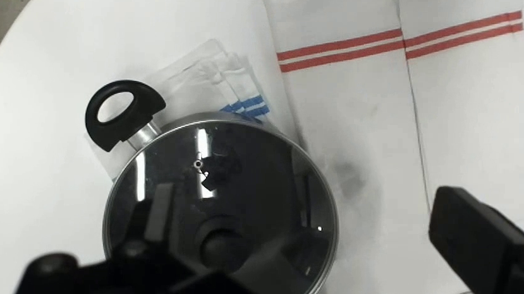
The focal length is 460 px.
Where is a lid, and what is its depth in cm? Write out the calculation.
Pixel: (253, 219)
Edge pixels: (123, 169), (336, 234)
Span in the image = √((336 − 123)² + (234 − 169)²) = 223 px
Actual span ≈ 23.3 cm
Depth = focal length × actual span / span in the image = 460 × 23.3 / 223 = 48.1 cm
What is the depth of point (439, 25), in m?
0.545
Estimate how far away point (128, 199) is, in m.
0.485
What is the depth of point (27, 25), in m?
0.549
